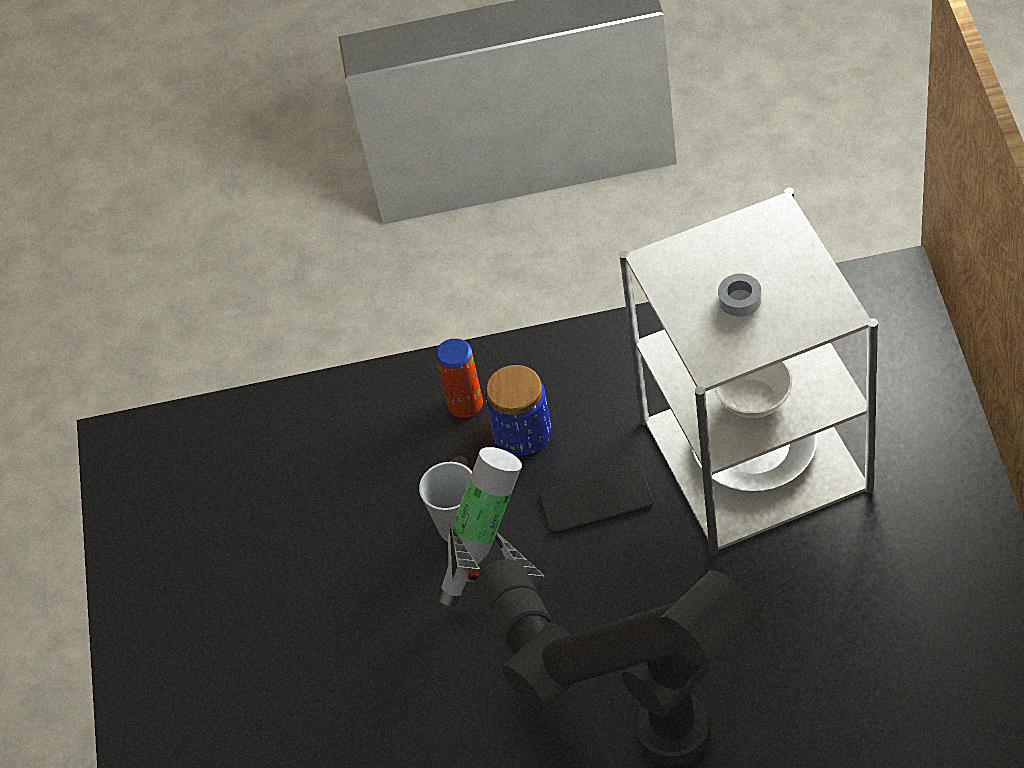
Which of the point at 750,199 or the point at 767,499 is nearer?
the point at 767,499

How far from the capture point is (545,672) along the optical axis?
2731 millimetres

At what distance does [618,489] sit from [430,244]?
5.092 feet

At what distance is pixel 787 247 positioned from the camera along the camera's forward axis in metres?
2.901

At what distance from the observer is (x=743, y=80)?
4.785 m

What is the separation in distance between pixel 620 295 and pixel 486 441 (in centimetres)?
128.2

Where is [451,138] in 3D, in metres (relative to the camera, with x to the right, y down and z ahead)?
(-0.123, -0.497, 4.489)

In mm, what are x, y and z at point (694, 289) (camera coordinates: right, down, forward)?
(237, -123, 2879)

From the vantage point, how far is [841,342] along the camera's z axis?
3.282 metres

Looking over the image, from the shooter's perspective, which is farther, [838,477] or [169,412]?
[169,412]

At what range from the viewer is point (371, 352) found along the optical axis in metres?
4.473

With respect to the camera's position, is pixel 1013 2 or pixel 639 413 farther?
pixel 1013 2

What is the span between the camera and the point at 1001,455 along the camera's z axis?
3.124m

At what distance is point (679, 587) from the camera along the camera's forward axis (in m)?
3.071

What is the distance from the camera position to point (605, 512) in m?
3.148

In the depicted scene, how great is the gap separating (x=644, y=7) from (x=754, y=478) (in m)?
1.467

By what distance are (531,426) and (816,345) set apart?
52.5 cm
